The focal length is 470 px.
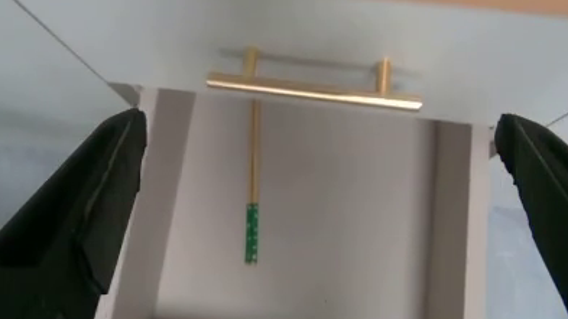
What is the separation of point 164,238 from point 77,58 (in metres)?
0.270

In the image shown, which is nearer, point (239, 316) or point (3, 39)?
point (3, 39)

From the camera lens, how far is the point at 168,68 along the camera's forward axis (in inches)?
14.89

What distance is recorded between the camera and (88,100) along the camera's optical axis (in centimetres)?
50.4

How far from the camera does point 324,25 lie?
26.9 cm

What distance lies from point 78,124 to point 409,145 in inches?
17.06

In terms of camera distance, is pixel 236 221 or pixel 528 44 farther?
pixel 236 221

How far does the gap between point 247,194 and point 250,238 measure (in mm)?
55

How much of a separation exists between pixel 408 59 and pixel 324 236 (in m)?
0.326

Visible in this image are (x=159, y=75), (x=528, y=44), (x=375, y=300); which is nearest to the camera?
(x=528, y=44)

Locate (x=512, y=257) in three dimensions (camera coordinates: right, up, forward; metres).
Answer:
(0.442, -0.190, 0.920)

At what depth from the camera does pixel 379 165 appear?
1.918 feet

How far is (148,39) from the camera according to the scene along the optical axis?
0.326m

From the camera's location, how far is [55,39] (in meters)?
0.347

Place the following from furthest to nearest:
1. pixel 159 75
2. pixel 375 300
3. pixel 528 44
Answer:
pixel 375 300, pixel 159 75, pixel 528 44

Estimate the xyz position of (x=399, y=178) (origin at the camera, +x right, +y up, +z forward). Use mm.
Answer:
(142, -23, 585)

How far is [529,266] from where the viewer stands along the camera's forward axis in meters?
0.916

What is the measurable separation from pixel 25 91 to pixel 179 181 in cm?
20.1

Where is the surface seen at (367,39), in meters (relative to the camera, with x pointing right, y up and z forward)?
(0.051, 0.073, 0.284)

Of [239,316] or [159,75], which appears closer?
[159,75]

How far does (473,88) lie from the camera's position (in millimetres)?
344

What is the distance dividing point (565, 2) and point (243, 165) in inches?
17.13

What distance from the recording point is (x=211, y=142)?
603 mm
